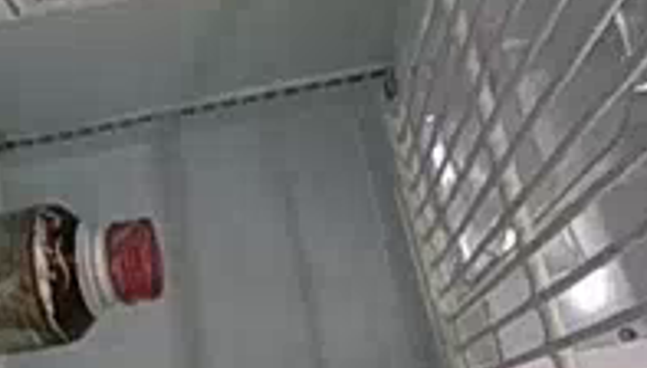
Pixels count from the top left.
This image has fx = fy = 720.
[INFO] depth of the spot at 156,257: 31 centimeters
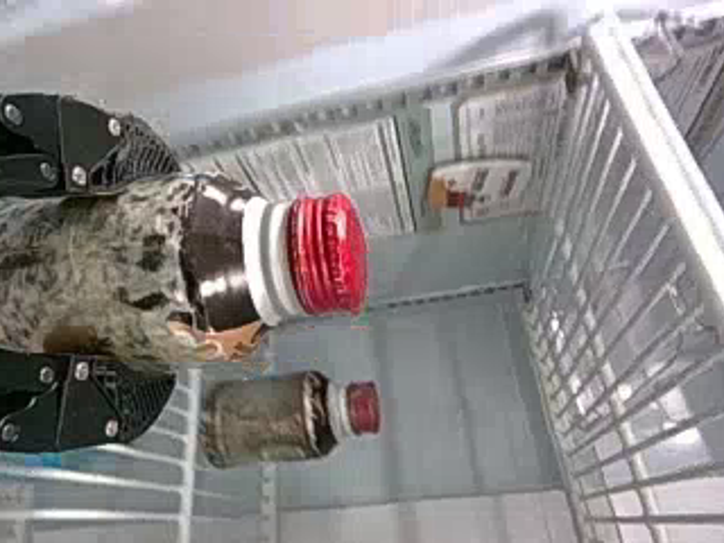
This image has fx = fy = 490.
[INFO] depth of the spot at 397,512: 45 centimeters
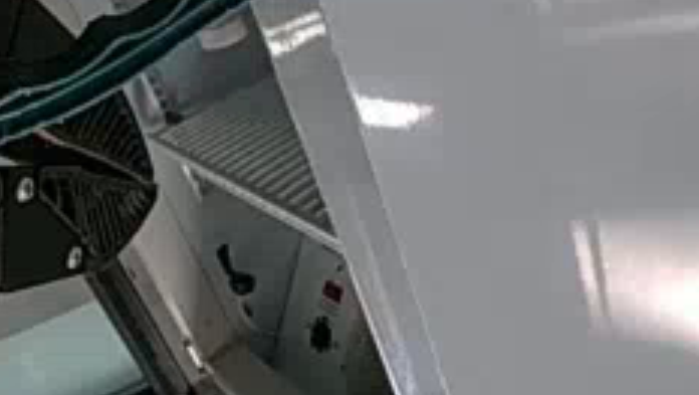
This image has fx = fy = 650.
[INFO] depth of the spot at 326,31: 22 centimeters
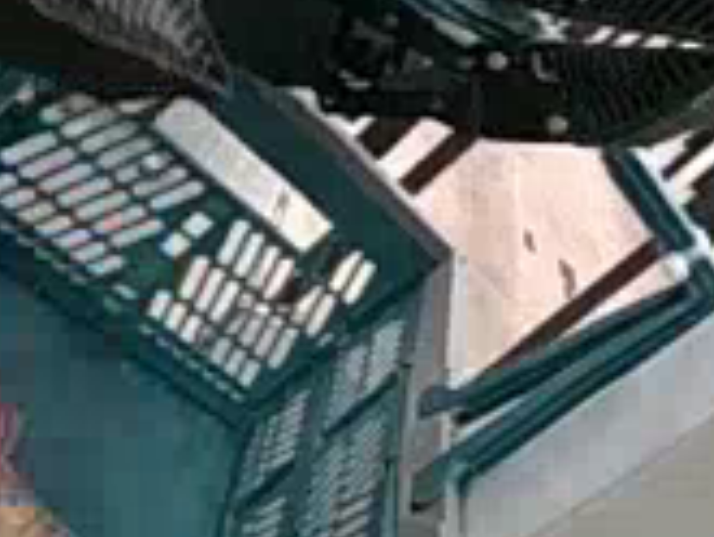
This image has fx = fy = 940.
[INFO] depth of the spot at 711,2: 19 centimeters
